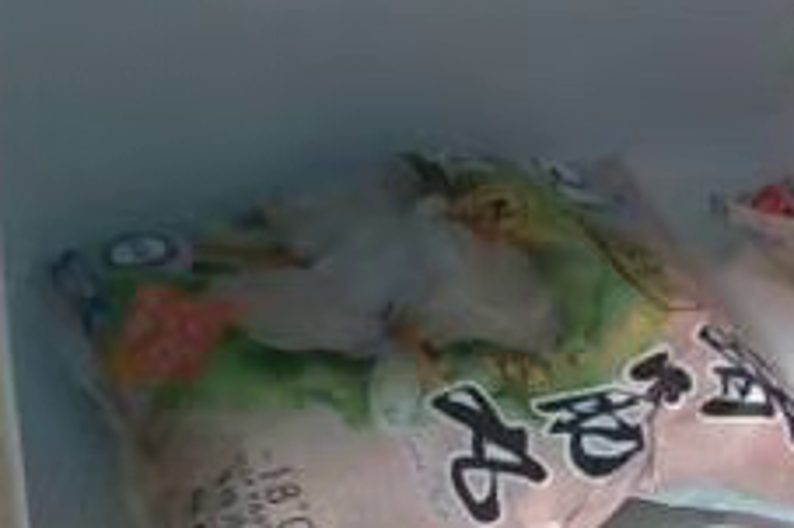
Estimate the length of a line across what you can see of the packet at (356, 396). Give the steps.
True size ≈ 13.4 cm
Edges: (124, 440), (730, 328)
Size in pixels = √((730 - 124)² + (440 - 328)²) = 616 px
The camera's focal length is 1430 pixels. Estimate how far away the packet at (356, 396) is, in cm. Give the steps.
Depth = focal length × true size / size in pixels = 1430 × 13.4 / 616 = 31.1 cm
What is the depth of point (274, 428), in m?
0.280
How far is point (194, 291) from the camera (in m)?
0.329
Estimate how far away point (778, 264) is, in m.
0.365
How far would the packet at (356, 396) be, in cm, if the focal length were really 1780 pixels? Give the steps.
Depth = focal length × true size / size in pixels = 1780 × 13.4 / 616 = 38.7 cm
